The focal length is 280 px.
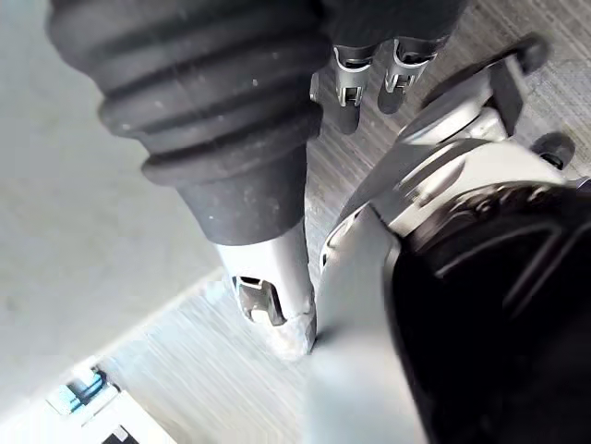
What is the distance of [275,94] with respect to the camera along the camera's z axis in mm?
50

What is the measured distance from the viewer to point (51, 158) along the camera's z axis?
250mm

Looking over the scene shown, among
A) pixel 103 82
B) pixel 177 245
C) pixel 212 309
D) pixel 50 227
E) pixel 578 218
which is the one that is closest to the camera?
pixel 103 82

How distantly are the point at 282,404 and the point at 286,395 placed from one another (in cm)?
4.7

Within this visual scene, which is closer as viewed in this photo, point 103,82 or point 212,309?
point 103,82

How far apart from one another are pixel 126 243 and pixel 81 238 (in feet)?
0.12

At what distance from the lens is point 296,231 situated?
6.8cm

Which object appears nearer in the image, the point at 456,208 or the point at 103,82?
the point at 103,82

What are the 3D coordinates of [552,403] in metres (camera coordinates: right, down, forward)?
(0.044, 0.029, 0.045)

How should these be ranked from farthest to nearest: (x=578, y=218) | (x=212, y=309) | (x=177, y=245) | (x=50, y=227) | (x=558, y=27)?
1. (x=212, y=309)
2. (x=558, y=27)
3. (x=177, y=245)
4. (x=50, y=227)
5. (x=578, y=218)

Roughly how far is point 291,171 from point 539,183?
0.11m

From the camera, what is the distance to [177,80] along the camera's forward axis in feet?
0.14

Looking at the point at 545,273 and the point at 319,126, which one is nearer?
the point at 319,126

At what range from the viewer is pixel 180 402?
1.12 meters

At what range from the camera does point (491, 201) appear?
0.360 ft

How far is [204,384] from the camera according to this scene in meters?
1.04

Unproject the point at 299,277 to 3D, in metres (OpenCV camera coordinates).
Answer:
(0.003, 0.012, 0.073)

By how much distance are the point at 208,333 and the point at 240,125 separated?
102.9 cm

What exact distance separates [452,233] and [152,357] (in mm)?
1269

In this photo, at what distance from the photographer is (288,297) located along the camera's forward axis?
0.239 feet

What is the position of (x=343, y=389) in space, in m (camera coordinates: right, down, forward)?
(0.018, 0.053, 0.094)

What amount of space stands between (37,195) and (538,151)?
709 mm

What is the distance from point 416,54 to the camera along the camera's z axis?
0.13 metres
